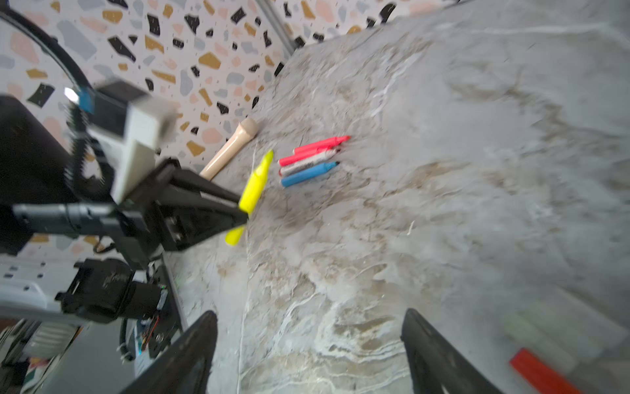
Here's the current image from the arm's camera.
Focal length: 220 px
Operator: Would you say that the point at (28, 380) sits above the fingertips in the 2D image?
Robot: No.
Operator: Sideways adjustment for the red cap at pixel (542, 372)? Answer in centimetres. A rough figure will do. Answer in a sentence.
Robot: Taken left-right from the claw, the red cap at pixel (542, 372) is located 15 cm to the right.
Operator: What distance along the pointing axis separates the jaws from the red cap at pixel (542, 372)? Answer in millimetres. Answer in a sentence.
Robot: The approach-axis offset between the TCP and the red cap at pixel (542, 372) is 22 mm.
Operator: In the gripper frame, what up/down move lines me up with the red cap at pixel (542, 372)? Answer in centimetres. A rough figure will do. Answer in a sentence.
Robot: For the arm to point straight at the red cap at pixel (542, 372), its up/down shift in the gripper's own frame is 8 cm down.
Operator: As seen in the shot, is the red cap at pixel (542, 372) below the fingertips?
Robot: Yes.
